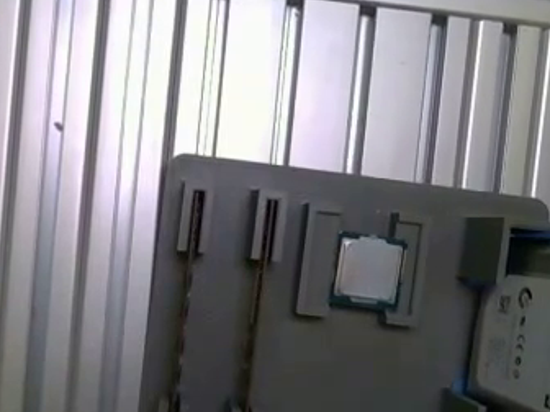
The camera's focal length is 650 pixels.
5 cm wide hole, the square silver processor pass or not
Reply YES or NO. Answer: YES.
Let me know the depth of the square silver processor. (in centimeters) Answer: About 32.7 cm.
